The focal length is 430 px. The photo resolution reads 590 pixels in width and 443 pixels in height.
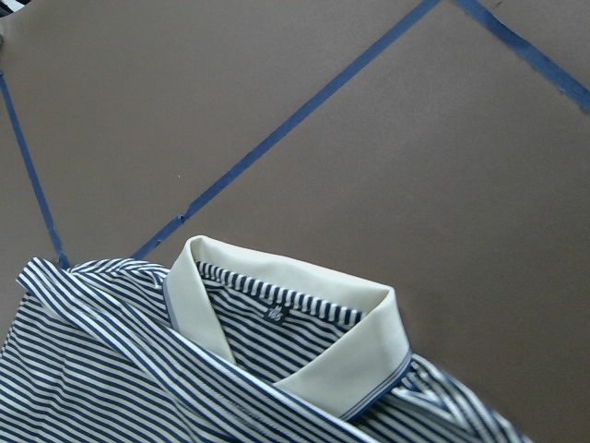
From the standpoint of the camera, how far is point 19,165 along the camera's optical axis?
45.7cm

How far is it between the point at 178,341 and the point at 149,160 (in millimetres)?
171

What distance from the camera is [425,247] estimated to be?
26.9 centimetres

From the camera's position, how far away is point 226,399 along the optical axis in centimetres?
25.9

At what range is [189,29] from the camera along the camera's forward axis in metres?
0.40

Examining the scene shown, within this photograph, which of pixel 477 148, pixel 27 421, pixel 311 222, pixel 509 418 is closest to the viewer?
pixel 509 418

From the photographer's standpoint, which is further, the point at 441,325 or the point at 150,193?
the point at 150,193

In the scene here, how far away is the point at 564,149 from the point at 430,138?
7.7 centimetres

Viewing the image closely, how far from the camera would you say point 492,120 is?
0.27 meters

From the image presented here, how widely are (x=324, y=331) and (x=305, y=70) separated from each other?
20.2cm

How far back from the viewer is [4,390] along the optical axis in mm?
343

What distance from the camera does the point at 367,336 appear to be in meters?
0.25

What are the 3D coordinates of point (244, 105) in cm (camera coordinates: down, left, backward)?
(-9.5, 4.3, -35.4)

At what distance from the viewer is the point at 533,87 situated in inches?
10.47

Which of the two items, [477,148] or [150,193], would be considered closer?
[477,148]

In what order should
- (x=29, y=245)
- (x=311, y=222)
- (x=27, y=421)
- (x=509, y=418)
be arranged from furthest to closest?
1. (x=29, y=245)
2. (x=27, y=421)
3. (x=311, y=222)
4. (x=509, y=418)

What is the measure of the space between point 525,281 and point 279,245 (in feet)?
0.52

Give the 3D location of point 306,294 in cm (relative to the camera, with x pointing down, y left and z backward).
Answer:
(4.9, -0.7, -27.7)

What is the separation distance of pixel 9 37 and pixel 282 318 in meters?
0.52

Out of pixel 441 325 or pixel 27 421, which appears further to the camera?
pixel 27 421

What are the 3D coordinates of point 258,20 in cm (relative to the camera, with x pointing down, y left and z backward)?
(-17.4, 3.3, -37.3)

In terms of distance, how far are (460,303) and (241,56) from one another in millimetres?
267

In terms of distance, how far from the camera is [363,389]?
243mm
